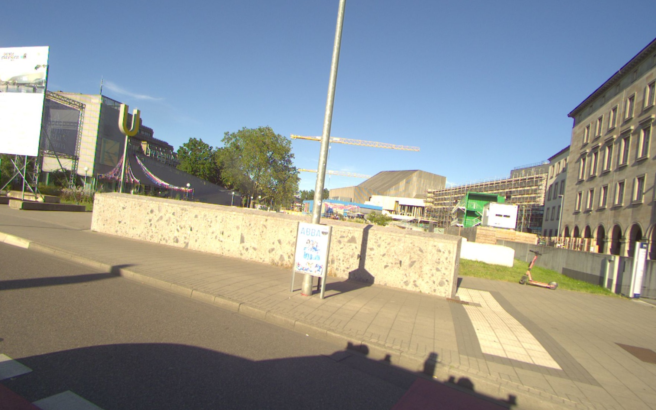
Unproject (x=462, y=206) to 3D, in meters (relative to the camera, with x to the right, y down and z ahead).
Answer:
(26.42, 0.35, 72.60)

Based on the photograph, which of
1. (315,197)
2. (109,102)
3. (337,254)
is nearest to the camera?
(315,197)

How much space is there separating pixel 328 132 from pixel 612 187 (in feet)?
143

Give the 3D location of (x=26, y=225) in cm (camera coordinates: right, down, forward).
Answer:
(-933, 60, 1119)

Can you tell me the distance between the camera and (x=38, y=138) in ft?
52.2

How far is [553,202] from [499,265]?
60.1 m

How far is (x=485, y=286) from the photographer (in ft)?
38.0

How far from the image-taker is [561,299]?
34.4 ft

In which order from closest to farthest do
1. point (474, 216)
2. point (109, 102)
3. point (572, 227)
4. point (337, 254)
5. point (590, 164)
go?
point (337, 254) → point (590, 164) → point (572, 227) → point (109, 102) → point (474, 216)

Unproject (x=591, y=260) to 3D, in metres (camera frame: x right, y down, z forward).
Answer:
(11.38, 2.30, 15.94)

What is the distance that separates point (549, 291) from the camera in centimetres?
1208

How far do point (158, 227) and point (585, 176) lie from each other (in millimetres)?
51091

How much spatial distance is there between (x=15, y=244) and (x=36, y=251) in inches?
34.5

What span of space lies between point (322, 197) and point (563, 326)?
200 inches

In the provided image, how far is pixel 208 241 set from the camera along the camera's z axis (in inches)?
429

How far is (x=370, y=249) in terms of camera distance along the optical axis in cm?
954

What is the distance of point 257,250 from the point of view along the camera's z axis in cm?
1043

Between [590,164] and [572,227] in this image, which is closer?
[590,164]

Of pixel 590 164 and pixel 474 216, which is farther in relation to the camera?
pixel 474 216

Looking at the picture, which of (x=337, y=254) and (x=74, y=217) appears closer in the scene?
(x=337, y=254)

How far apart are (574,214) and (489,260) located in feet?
122

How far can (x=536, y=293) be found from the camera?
440 inches

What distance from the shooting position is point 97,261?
7.29 m
